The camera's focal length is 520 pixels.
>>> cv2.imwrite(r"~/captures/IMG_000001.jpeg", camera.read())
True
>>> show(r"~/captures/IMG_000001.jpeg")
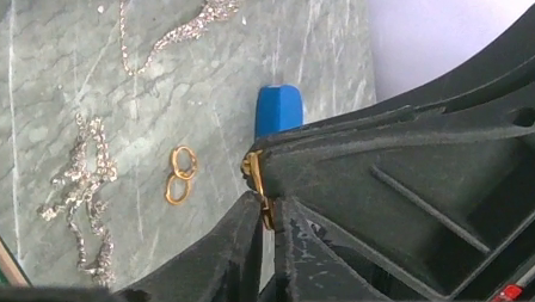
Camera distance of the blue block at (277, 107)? 40.2 cm
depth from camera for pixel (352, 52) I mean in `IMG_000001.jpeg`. 56.8 cm
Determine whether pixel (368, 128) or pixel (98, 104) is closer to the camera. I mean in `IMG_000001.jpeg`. pixel (368, 128)
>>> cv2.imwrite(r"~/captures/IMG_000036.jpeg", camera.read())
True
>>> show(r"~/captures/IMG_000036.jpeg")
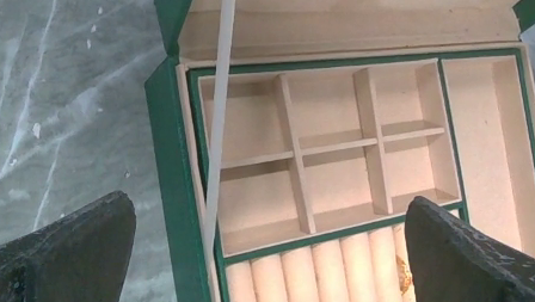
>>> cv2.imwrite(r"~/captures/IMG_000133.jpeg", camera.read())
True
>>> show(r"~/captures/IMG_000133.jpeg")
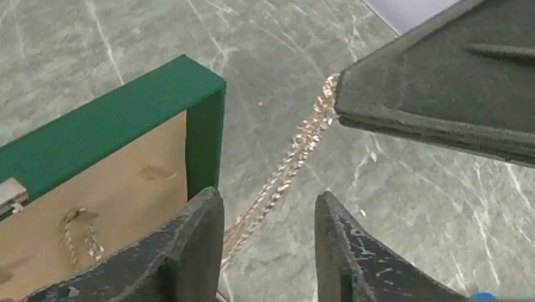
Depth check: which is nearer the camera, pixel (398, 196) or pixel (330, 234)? pixel (330, 234)
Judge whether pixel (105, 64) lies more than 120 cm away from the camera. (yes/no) no
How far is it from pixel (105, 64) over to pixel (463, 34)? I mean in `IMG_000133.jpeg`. 43.0 cm
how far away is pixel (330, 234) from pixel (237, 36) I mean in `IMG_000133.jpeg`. 50.5 cm
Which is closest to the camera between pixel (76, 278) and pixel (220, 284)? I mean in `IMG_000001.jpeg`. pixel (220, 284)
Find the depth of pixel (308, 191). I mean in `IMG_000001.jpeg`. 15.3 cm
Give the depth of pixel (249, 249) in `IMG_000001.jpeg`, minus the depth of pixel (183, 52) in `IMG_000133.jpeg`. -44.5 cm
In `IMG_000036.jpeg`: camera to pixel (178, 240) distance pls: 26.2 cm
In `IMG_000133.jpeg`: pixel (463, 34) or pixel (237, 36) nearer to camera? pixel (463, 34)
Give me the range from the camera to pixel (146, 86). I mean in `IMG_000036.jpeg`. 27.9 cm
